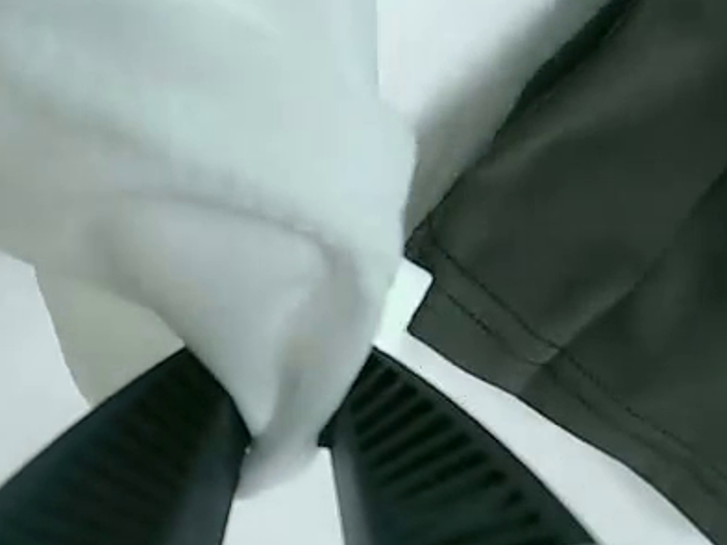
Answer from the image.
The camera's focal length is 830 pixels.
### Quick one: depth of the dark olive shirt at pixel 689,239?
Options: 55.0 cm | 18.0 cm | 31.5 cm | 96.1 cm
18.0 cm

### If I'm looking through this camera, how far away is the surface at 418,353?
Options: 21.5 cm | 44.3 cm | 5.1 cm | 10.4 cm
21.5 cm

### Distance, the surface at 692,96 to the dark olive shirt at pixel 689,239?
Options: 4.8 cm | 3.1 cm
3.1 cm

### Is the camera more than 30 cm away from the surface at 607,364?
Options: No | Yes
No

